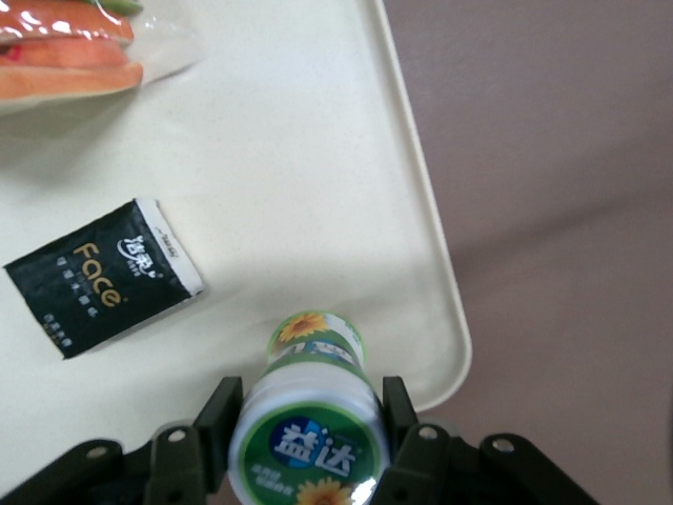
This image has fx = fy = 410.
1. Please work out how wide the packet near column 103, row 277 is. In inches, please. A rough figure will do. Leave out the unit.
2
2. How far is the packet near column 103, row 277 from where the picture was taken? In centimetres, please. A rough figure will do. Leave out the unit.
19
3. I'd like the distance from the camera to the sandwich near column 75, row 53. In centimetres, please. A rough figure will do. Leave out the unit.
16
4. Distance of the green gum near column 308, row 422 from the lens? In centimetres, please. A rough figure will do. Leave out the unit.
13
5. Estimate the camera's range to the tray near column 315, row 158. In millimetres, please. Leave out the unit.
211
